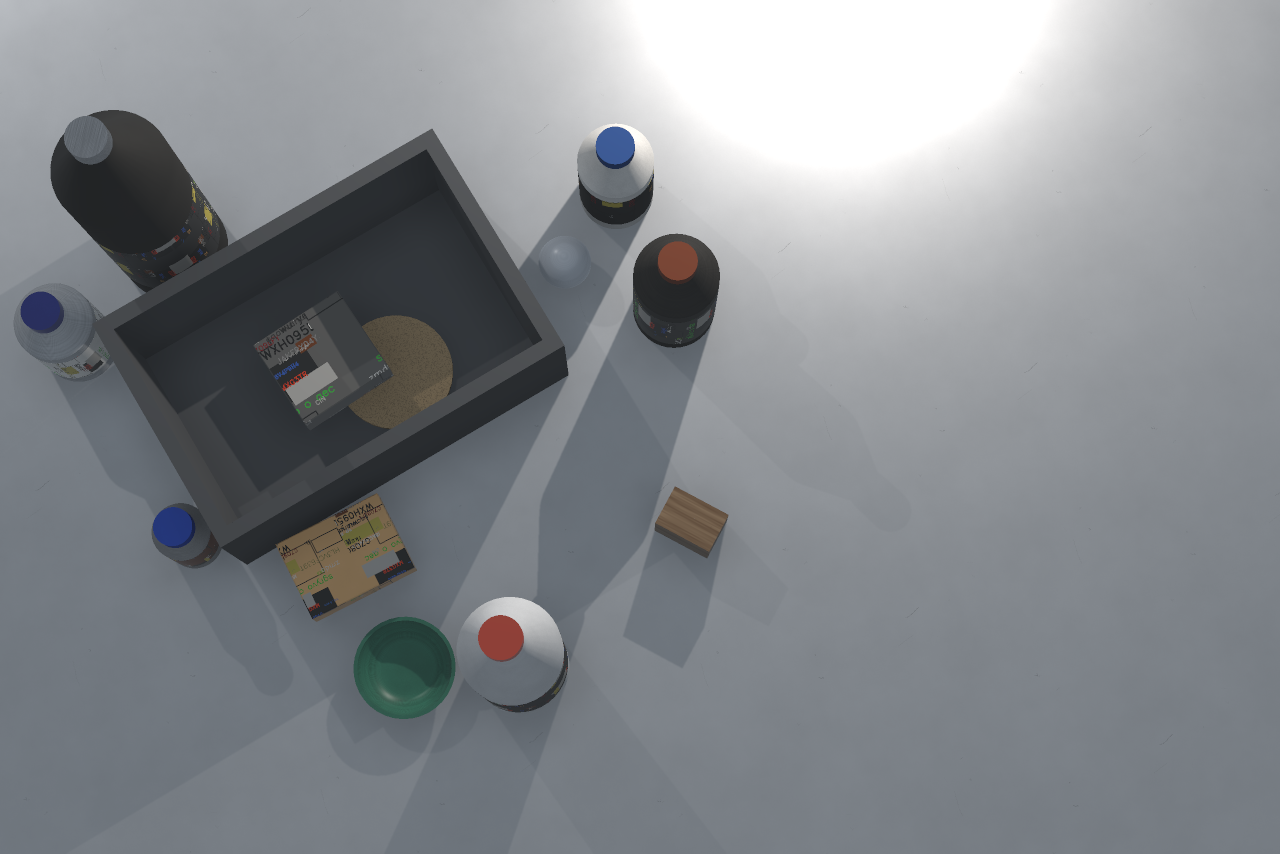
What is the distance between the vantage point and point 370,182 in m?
1.770

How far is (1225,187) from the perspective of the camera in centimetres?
189.4

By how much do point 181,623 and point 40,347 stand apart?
24.7cm

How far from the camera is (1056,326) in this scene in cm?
187.3

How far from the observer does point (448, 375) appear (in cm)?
185.8

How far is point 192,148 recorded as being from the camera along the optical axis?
6.220 ft

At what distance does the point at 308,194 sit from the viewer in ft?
6.200

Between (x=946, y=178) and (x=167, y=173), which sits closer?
(x=167, y=173)

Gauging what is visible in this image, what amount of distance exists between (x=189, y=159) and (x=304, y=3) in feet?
0.535

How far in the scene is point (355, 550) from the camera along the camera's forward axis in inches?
71.40

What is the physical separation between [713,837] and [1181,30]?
2.532 ft

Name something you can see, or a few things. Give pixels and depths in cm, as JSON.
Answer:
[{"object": "bottle", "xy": [513, 655], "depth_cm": 152.7}, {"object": "coaster", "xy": [410, 369], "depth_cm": 185.8}]

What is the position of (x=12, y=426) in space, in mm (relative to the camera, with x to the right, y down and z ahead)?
(-508, 0, 1856)

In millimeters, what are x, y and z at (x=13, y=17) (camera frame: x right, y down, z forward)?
(-523, -342, 1914)

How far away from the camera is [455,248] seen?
1.879 meters

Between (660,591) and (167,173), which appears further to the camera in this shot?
(660,591)

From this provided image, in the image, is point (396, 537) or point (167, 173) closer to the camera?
point (167, 173)

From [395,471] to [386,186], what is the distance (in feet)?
0.741
